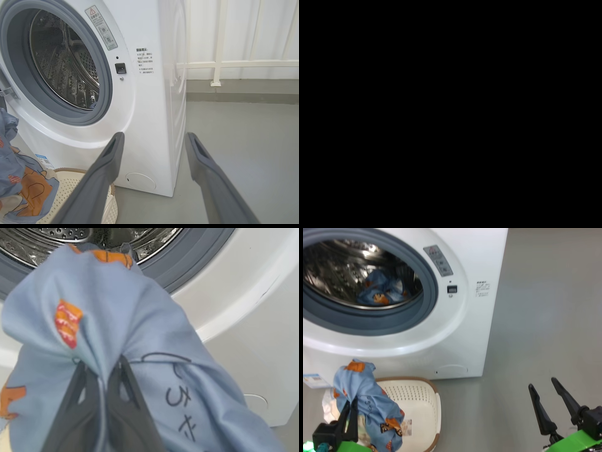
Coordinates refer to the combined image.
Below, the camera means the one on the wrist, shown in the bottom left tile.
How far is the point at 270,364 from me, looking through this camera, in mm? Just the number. 434
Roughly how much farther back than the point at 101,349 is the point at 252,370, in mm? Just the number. 342
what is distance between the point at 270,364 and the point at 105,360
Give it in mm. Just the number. 384
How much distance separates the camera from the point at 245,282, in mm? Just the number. 348
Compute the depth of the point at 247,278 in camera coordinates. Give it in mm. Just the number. 345
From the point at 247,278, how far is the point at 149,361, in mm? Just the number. 272
